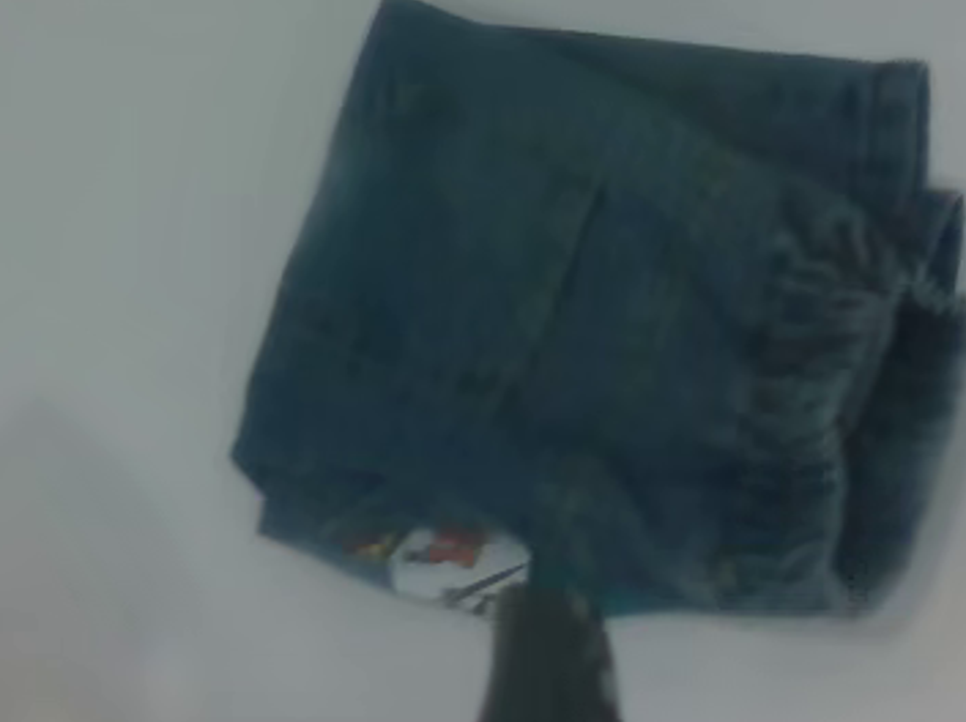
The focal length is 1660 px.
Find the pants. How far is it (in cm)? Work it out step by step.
Position in the image: (606, 321)
Edges: (279, 282), (963, 370)
Size in pixels = sqrt((963 - 279)^2 + (370 - 282)^2) = 690 px
True size ≈ 27.5 cm
Depth = focal length * true size / size in pixels = 1660 * 27.5 / 690 = 66.2 cm
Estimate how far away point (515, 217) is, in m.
0.67
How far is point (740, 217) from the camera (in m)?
0.61
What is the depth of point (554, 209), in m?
0.66
